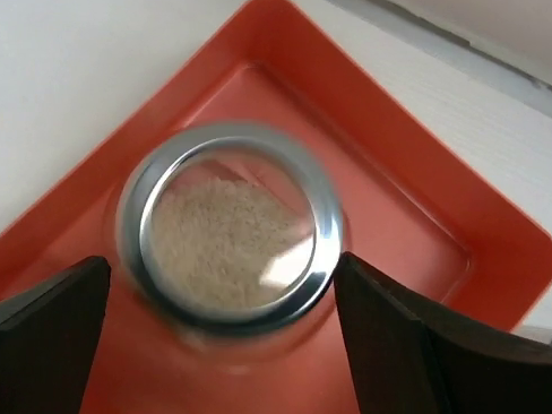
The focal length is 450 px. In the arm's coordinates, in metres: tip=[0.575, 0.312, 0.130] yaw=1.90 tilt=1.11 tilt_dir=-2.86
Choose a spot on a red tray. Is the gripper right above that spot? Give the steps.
Red tray: pixel (427, 220)
Spot straight below the gripper: (220, 263)
Offset right in the image ~ 0.120 m
Offset up in the image ~ 0.034 m
Image right, in the arm's axes = (cos(yaw), sin(yaw)) = (cos(1.90), sin(1.90)) = (-0.323, 0.946)
Image up, in the arm's axes = (-sin(yaw), cos(yaw)) = (-0.946, -0.323)
Move = offset right * image right + offset up * image up = 0.120 * (-0.323, 0.946) + 0.034 * (-0.946, -0.323) = (-0.071, 0.103) m
Target = tip + move = (0.575, 0.312) + (-0.071, 0.103) = (0.504, 0.415) m
Distance to move = sqrt((-0.071)**2 + 0.103**2) = 0.125 m
Lined up (within 0.02 m)? 0.125 >= 0.02, so no
